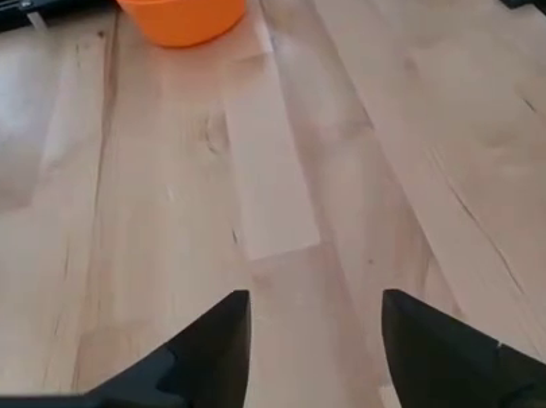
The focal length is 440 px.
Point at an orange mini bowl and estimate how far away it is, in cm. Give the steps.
Position in the image: (182, 18)
Opposite edges: (134, 18), (240, 18)
Span in the image = 240 - 134 = 106 px
True span: about 8.9 cm
Depth = focal length * true span / span in the image = 440 * 8.9 / 106 = 36.9 cm
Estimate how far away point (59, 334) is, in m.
0.231
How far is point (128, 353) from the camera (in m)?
0.217
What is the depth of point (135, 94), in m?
0.348
